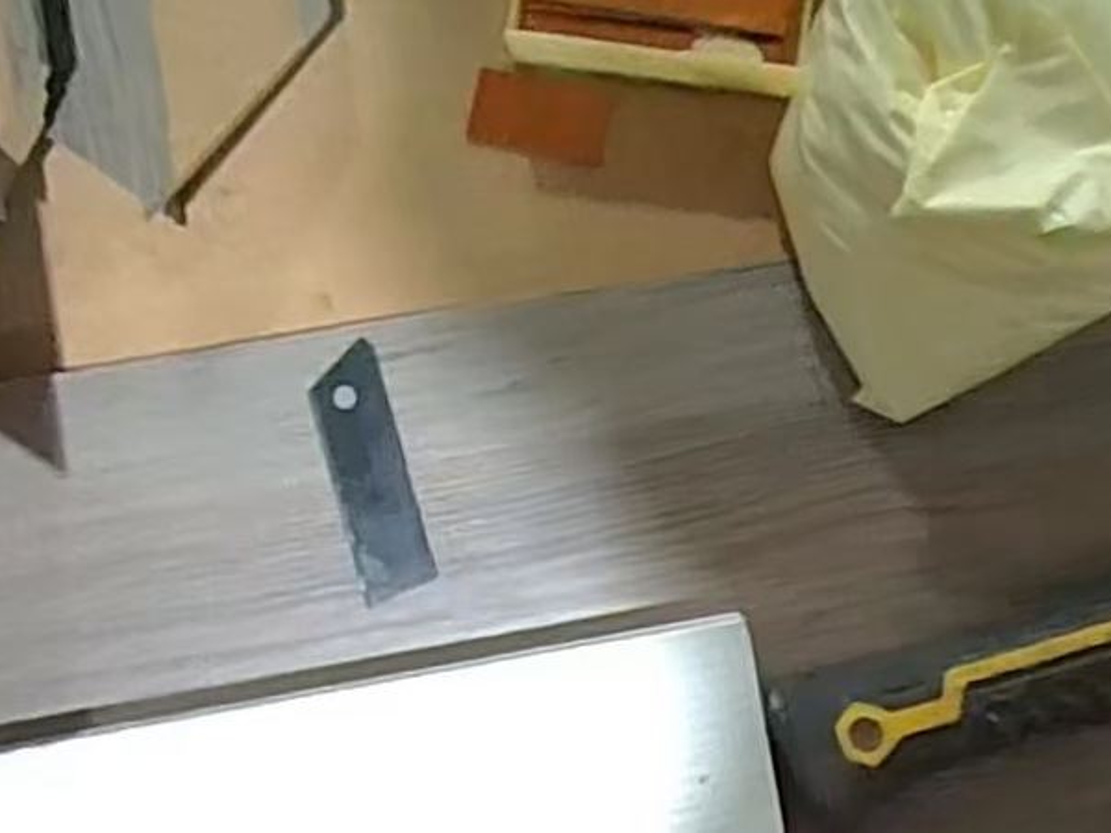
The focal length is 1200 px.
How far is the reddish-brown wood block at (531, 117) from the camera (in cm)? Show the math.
Opposite edges: (471, 102), (609, 129)
Physical size ≈ 3.4 cm
Apparent size = √((609 - 471)² + (129 - 102)²) = 141 px
Depth = focal length · physical size / apparent size = 1200 · 3.4 / 141 = 28.9 cm
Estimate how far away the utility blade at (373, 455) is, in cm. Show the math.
Opposite edges: (341, 354), (405, 592)
Physical size ≈ 5.8 cm
Apparent size = √((405 - 341)² + (592 - 354)²) = 246 px
Depth = focal length · physical size / apparent size = 1200 · 5.8 / 246 = 28.3 cm
